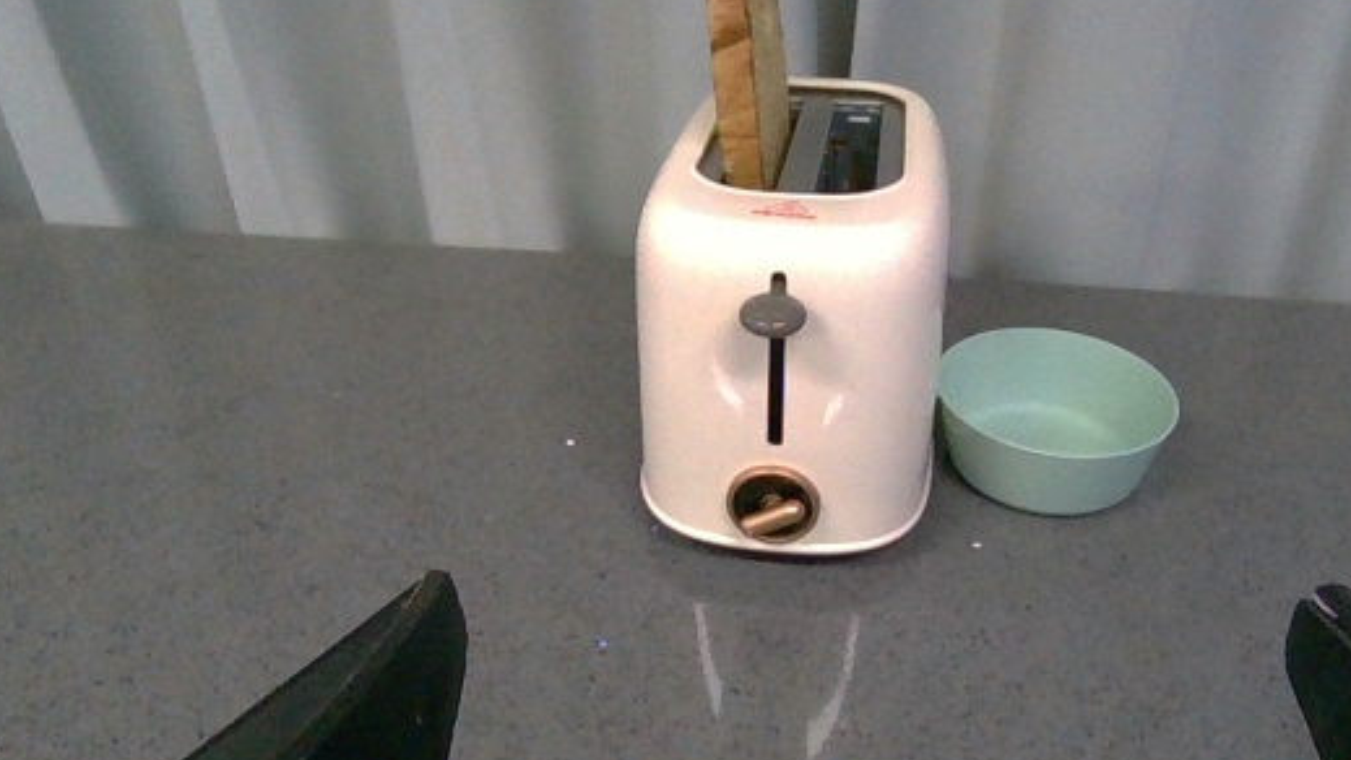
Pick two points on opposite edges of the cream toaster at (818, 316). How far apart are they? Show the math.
Physical size: about 12.0 cm
Edge pixels: (639, 316), (941, 316)
Apparent size = 941 - 639 = 302 px
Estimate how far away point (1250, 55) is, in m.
0.63
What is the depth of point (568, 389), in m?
0.60
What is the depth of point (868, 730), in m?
0.39
